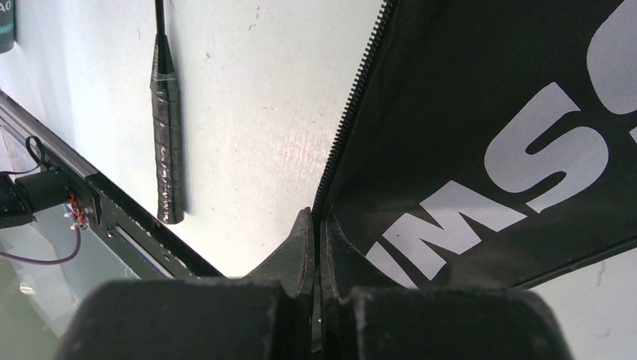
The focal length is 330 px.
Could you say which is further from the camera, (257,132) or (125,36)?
(125,36)

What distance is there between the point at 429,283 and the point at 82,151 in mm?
549

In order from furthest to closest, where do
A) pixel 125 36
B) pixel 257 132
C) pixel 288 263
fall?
pixel 125 36 → pixel 257 132 → pixel 288 263

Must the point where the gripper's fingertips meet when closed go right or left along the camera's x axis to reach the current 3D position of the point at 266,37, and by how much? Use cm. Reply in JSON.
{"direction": "left", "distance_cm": 4.0}

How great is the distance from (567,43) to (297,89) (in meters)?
0.16

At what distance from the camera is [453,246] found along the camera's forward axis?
212 millimetres

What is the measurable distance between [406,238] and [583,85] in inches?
5.18

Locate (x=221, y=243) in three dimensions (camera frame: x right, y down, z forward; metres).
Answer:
(-0.114, 0.073, 0.372)

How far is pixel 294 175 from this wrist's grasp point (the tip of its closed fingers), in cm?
12.9

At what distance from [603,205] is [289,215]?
0.715 ft

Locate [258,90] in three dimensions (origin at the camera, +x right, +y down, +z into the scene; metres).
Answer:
(-0.051, -0.074, 0.265)

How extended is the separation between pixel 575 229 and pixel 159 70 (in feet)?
1.10

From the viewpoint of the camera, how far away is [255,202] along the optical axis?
1.036ft

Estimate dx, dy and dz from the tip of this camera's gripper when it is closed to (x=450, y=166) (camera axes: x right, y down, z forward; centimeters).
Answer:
(7.9, -2.5, 4.5)

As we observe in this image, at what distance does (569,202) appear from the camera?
6.59 inches

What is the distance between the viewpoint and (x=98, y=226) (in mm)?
565

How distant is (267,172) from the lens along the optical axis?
11.48 inches

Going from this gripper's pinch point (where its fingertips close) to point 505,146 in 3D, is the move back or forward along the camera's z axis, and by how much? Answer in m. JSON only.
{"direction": "forward", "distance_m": 0.026}

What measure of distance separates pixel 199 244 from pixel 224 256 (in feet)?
0.14

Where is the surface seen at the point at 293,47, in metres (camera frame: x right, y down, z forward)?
(-0.020, -0.096, 0.233)

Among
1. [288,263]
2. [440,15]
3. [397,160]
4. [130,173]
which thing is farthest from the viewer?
[130,173]

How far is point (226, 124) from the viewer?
11.80 inches

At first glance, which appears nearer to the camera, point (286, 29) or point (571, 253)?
point (571, 253)

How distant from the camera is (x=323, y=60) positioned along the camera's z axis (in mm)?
224

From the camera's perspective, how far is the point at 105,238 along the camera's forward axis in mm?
565

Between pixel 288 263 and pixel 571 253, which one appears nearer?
pixel 288 263

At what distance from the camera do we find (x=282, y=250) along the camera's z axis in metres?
0.10
